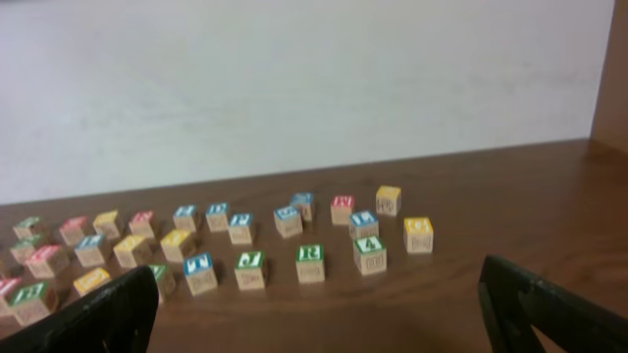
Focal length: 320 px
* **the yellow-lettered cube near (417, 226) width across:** 33 mm.
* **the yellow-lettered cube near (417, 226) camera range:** 384 mm.
